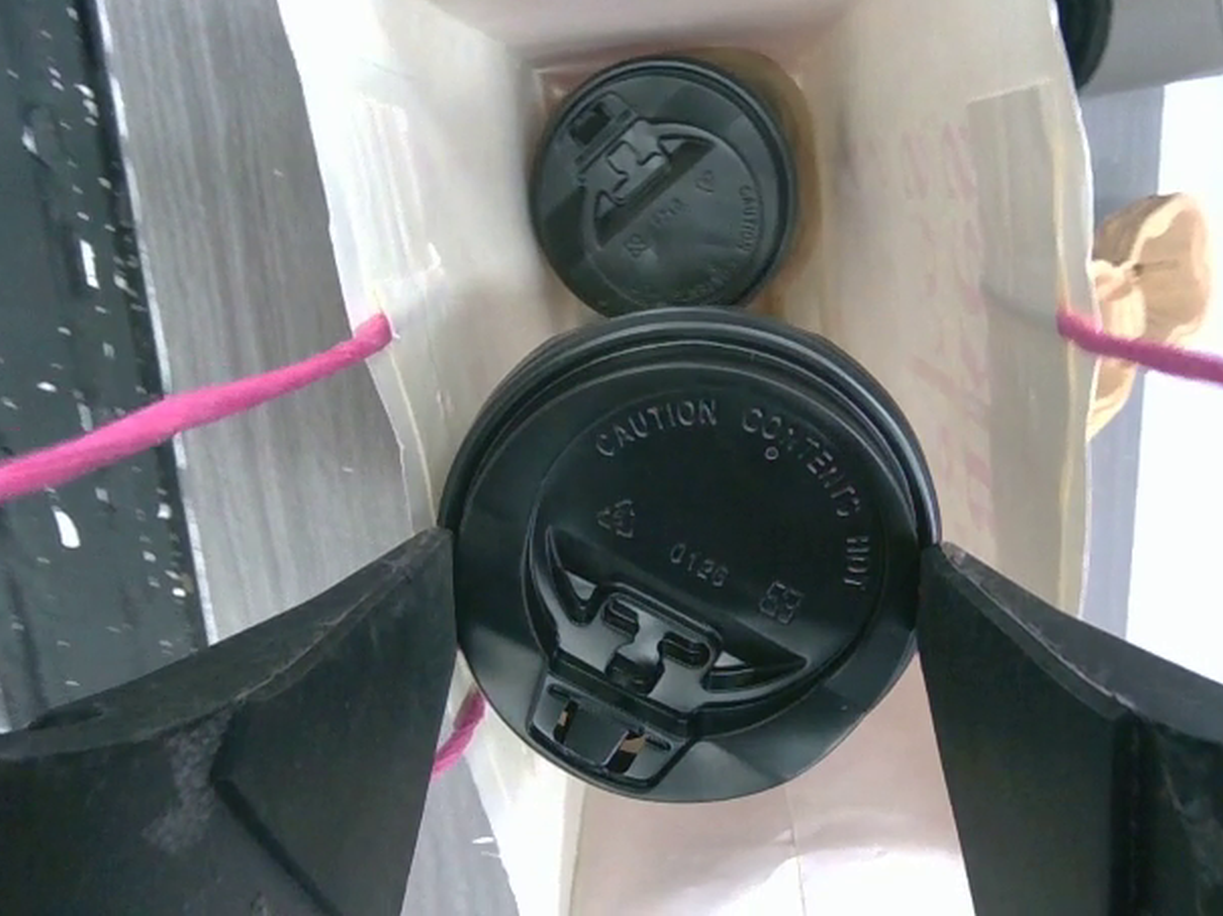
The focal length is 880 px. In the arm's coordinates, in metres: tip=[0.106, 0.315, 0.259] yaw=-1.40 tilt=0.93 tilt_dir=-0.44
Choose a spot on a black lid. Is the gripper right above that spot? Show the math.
Black lid: at (688, 502)
Where the gripper would land: (687, 547)
Offset right in the image ≈ -0.004 m
Offset up in the image ≈ 0.010 m
Image right, in the arm's axes = (cos(yaw), sin(yaw)) = (cos(-1.40), sin(-1.40)) = (0.170, -0.985)
Image up, in the arm's axes = (-sin(yaw), cos(yaw)) = (0.985, 0.170)
Move = offset right · image right + offset up · image up = -0.004 · (0.170, -0.985) + 0.010 · (0.985, 0.170) = (0.009, 0.006) m
New position = tip + move = (0.106, 0.315) + (0.009, 0.006) = (0.115, 0.321) m
Distance to move = √(0.009² + 0.006²) = 0.011 m
Lined up (within 0.02 m)? 0.011 < 0.02, so yes
